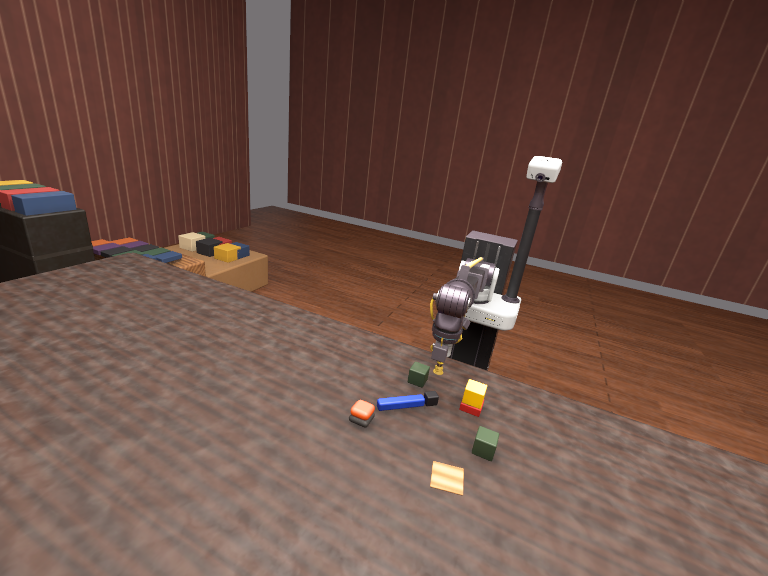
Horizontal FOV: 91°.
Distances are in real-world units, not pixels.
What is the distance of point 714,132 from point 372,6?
5440mm

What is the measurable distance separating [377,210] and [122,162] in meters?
4.257

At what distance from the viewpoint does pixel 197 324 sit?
1.276 metres

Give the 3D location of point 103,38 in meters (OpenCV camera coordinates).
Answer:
(-2.751, -2.447, 3.682)

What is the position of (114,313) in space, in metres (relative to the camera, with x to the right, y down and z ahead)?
(-0.918, 0.087, 1.278)

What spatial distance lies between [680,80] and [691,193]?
1.513 meters

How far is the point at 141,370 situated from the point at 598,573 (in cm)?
114.3

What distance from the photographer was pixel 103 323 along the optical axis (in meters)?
1.215

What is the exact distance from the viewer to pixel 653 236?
222.57 inches

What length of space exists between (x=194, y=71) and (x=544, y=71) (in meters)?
4.839

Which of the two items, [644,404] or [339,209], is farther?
[339,209]

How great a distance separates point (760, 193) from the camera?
5013 mm

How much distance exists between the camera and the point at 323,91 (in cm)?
707.1

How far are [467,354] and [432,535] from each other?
1.464 metres

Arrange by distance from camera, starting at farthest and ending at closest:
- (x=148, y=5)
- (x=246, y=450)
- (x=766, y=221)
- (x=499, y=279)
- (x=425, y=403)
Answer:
(x=766, y=221) → (x=148, y=5) → (x=499, y=279) → (x=425, y=403) → (x=246, y=450)

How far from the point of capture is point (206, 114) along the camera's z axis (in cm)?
493.2

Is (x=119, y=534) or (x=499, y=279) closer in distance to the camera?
(x=119, y=534)

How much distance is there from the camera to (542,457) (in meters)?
0.908

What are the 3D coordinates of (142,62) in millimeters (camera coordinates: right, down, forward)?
(-2612, -2439, 4060)

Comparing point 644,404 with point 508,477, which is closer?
point 508,477

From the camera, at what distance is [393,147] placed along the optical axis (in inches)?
269.98

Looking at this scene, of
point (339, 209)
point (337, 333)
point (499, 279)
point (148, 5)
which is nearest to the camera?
point (337, 333)

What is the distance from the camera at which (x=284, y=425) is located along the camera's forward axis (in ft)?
2.972
